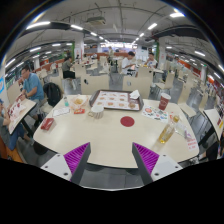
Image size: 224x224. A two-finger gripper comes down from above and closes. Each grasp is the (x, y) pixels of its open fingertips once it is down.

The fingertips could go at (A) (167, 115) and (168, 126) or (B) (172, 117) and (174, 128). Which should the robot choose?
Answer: B

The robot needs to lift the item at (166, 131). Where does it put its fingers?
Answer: [[167, 117], [179, 127]]

